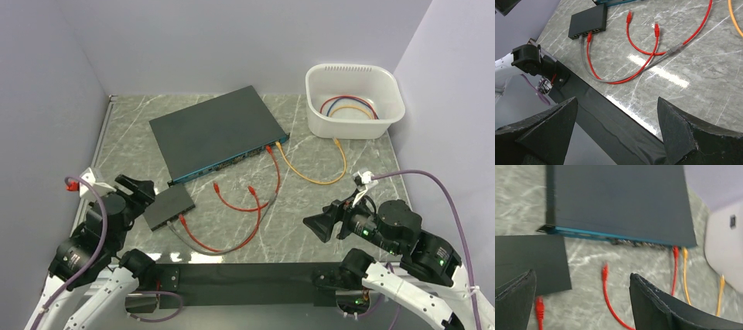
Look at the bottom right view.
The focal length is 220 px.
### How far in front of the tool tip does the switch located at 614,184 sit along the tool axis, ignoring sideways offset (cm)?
about 32.8 centimetres

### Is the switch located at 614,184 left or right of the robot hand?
right

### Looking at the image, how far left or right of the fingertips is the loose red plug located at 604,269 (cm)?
right: 3.2 centimetres

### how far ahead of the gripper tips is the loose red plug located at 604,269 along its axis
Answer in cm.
about 17.5 centimetres

